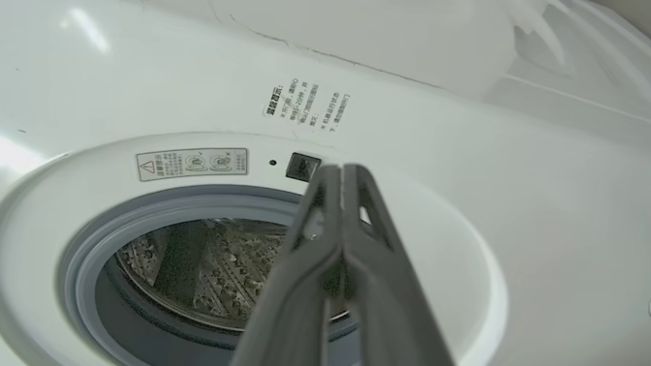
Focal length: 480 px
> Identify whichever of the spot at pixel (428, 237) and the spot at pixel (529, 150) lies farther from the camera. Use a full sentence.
In this photo, of the spot at pixel (428, 237) and the spot at pixel (529, 150), the more distant one is the spot at pixel (428, 237).
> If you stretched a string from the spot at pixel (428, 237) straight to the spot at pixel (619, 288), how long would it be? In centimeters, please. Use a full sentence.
The real-world distance between the spot at pixel (428, 237) and the spot at pixel (619, 288) is approximately 18.3 cm.
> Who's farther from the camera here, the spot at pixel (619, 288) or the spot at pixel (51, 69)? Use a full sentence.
Comparing the spot at pixel (51, 69) and the spot at pixel (619, 288), the more distant object is the spot at pixel (619, 288).
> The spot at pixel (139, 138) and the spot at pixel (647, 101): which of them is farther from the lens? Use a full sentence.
Between the spot at pixel (139, 138) and the spot at pixel (647, 101), the one lying at greater depth is the spot at pixel (647, 101).
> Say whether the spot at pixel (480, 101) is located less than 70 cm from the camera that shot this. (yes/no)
yes
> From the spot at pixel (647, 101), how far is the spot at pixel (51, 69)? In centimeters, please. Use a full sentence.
The real-world distance between the spot at pixel (647, 101) and the spot at pixel (51, 69) is approximately 47.8 cm.
